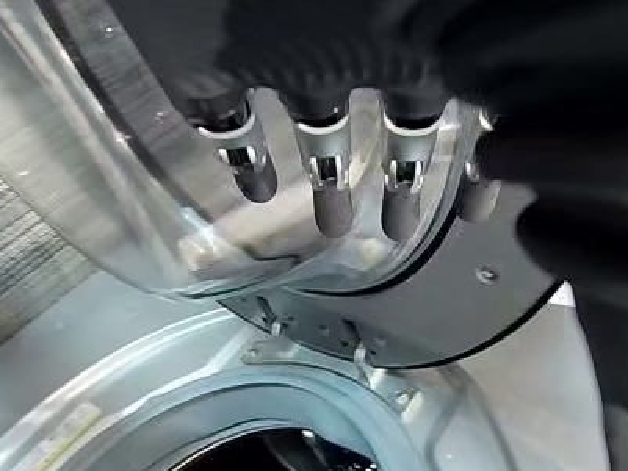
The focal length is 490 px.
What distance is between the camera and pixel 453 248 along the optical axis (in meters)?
0.254

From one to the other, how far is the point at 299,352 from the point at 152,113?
23.9 centimetres

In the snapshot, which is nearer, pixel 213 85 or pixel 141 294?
pixel 213 85

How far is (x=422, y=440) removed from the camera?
29.7cm

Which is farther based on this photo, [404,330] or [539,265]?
[404,330]

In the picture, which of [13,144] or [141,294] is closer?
[13,144]

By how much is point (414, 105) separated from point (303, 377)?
0.308 m

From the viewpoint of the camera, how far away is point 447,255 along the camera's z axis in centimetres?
25.9

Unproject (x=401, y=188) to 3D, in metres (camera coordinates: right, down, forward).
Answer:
(0.030, -0.016, 0.166)

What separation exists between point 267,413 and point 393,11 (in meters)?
0.388

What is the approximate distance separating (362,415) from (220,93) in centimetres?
28.2

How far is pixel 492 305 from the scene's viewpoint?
255mm

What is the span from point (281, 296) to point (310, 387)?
7.6 centimetres

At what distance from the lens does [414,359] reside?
0.313 m

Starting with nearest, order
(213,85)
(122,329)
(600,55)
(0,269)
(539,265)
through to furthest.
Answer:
(600,55), (539,265), (213,85), (122,329), (0,269)

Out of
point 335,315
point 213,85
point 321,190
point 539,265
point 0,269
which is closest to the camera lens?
point 539,265

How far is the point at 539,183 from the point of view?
0.066 meters

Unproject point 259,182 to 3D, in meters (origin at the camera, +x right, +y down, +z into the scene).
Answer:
(-0.018, -0.018, 0.174)

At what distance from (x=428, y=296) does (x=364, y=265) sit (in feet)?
0.140

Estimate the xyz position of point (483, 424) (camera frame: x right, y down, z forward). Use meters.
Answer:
(0.106, 0.119, 0.286)

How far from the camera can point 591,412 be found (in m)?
0.262

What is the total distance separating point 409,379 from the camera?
1.095 feet

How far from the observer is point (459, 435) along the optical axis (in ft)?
0.945
